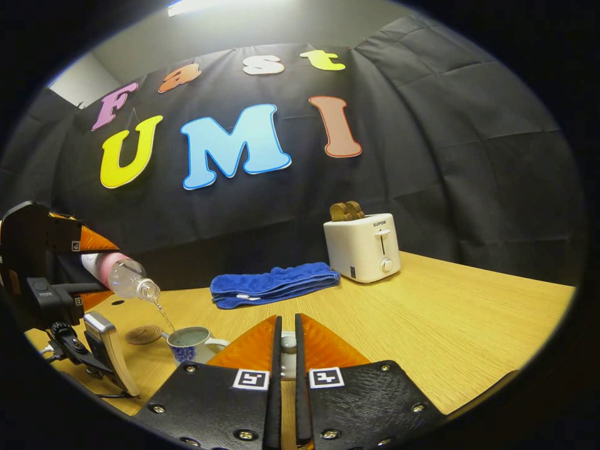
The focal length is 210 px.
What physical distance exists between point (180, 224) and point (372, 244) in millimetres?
599

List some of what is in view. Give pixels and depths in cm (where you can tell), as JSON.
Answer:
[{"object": "white toaster", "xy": [363, 247], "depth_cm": 41.3}, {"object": "folded blue towel", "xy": [272, 284], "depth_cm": 46.7}, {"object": "teapot lid", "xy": [289, 353]}]

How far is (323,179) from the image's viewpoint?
2.207 feet

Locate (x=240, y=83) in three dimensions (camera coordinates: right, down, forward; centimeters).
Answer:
(-25.4, -73.7, 66.1)

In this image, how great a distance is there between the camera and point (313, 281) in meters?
0.456

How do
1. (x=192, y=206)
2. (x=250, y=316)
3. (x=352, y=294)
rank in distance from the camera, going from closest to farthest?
(x=250, y=316), (x=352, y=294), (x=192, y=206)

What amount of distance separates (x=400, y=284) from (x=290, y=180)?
1.578ft

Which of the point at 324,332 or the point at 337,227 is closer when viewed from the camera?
the point at 324,332

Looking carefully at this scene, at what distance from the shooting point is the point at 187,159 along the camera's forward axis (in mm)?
606

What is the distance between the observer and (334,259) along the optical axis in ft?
1.840

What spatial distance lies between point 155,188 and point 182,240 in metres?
0.250

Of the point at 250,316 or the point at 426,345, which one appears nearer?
the point at 426,345

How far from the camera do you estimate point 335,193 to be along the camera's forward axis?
2.222ft

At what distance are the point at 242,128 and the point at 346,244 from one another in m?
0.581

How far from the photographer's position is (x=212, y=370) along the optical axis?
0.187 ft

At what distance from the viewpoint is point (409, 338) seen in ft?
0.593

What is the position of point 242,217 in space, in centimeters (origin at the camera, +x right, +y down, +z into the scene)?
(-18.4, -2.7, 62.5)

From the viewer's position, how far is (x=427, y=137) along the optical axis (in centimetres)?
58.3
